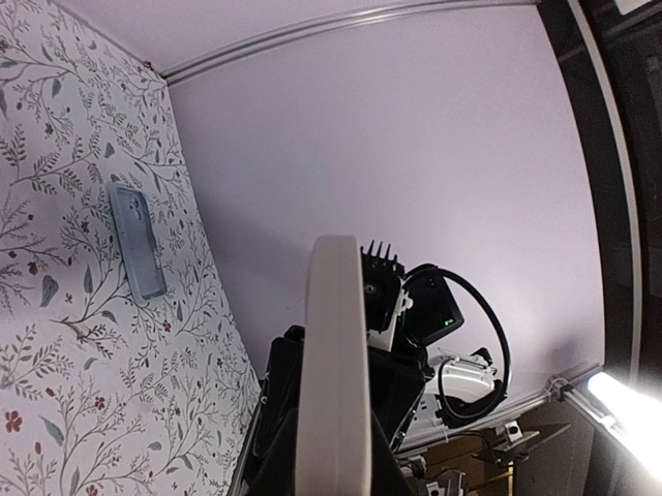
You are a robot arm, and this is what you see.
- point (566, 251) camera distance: 30 in
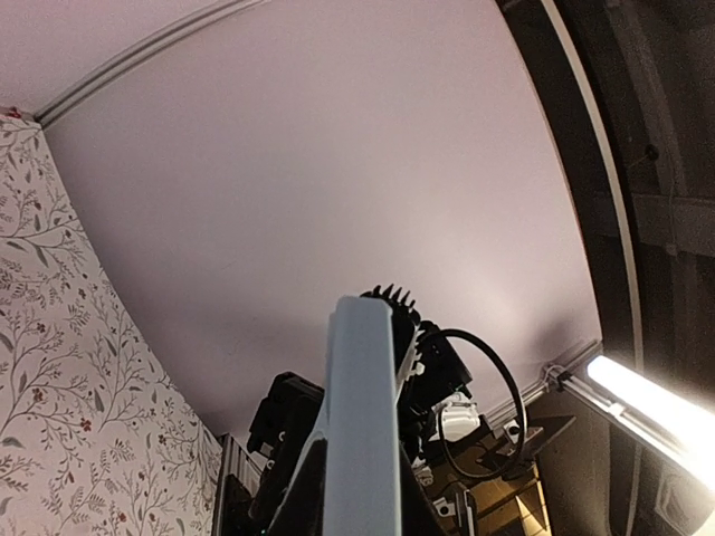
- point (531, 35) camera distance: 81 in
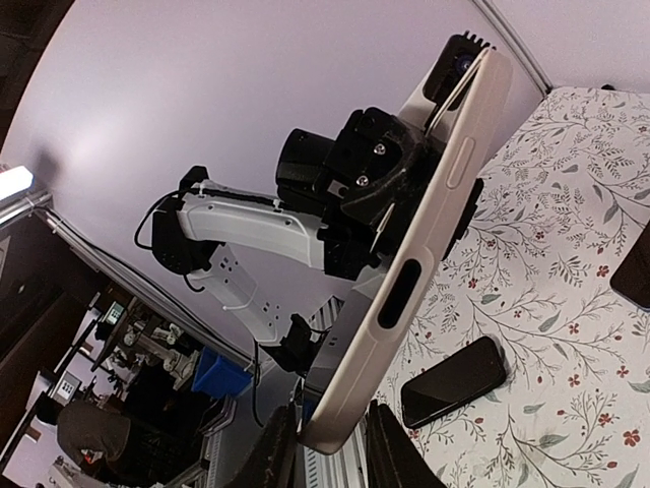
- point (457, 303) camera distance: 20 in
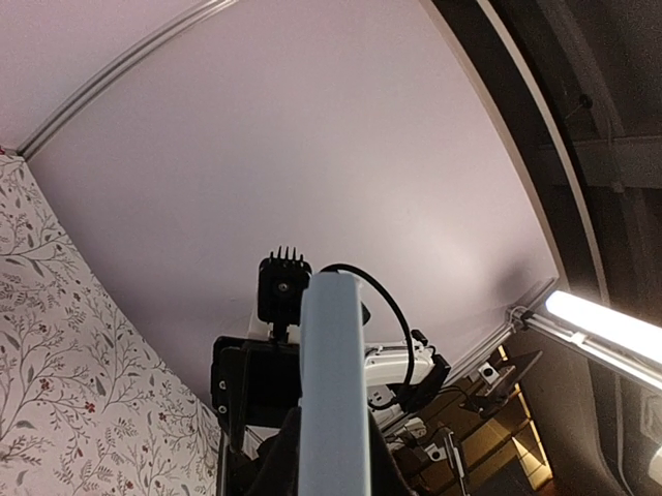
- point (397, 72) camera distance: 28 in
